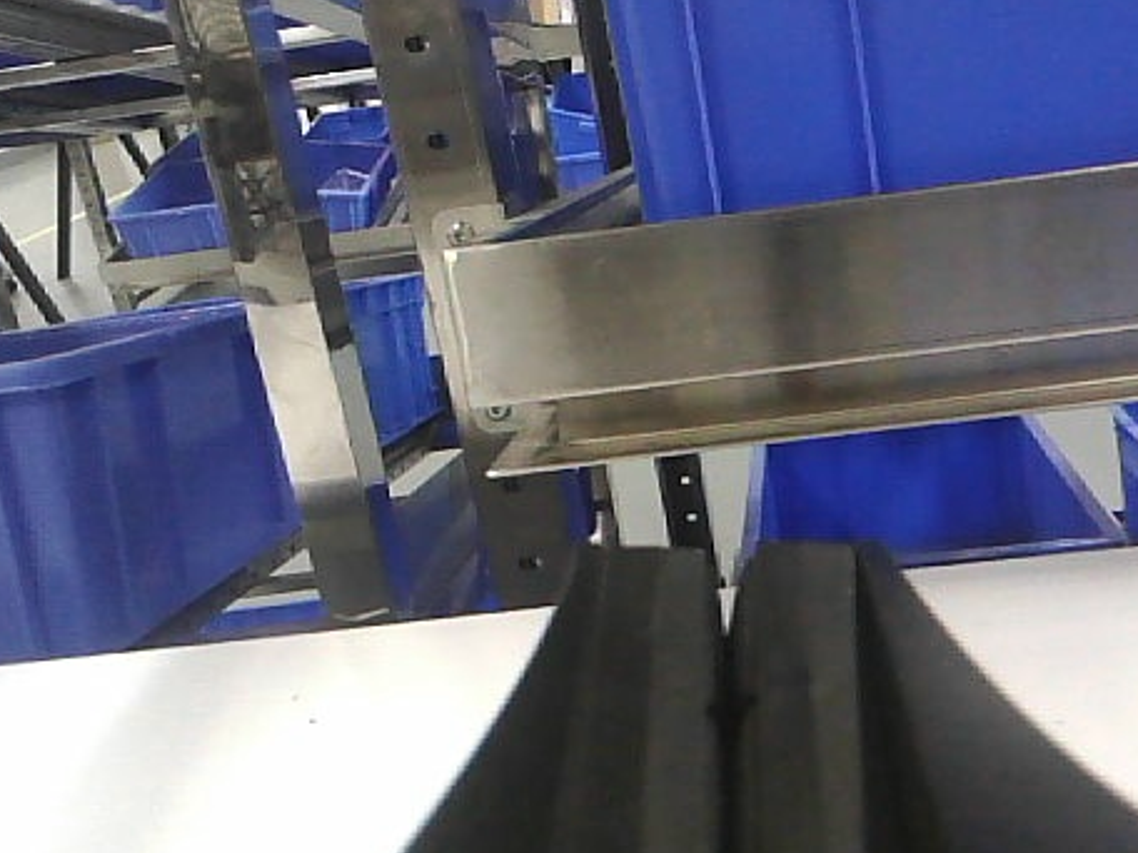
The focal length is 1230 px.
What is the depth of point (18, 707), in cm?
55.5
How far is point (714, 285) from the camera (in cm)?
52.0
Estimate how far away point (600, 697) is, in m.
0.088
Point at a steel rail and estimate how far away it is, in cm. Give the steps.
Location: (979, 283)
Edges: (978, 186), (1004, 412)
Size in pixels = sqrt((1004 - 978)**2 + (412 - 186)**2) = 227 px
Physical size ~ 10.2 cm
Depth = focal length * physical size / size in pixels = 1230 * 10.2 / 227 = 55.3 cm
